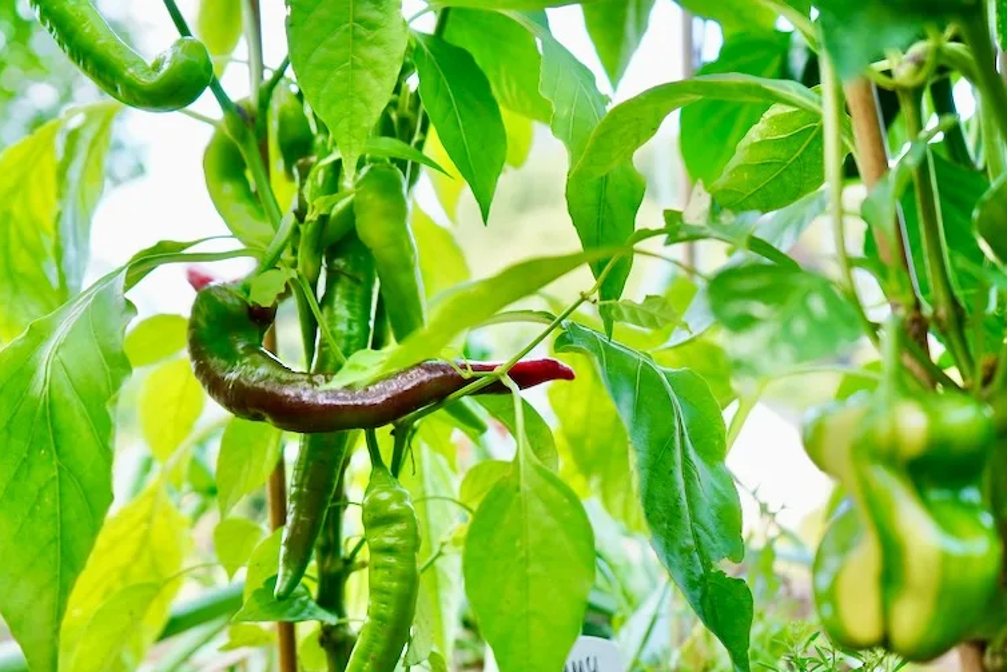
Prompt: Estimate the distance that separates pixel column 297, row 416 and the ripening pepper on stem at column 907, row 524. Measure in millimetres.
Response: 243

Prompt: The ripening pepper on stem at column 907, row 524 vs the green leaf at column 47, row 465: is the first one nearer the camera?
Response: yes

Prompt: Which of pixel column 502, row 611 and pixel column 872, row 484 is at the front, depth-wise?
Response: pixel column 872, row 484

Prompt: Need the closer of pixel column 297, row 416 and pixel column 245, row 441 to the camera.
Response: pixel column 297, row 416

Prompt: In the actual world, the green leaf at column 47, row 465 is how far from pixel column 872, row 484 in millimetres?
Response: 314

